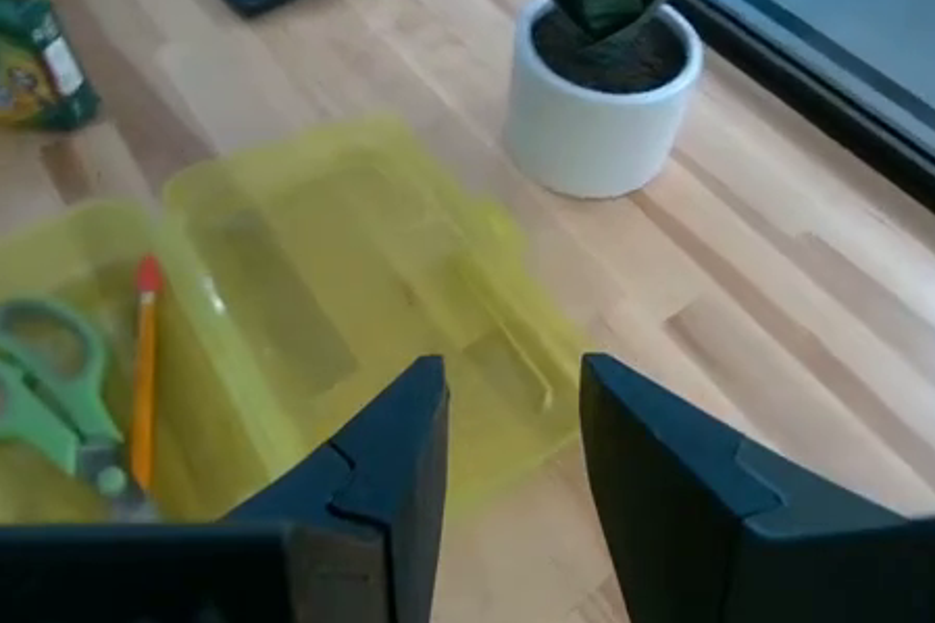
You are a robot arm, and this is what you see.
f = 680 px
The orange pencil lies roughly 28 cm from the fingertips.
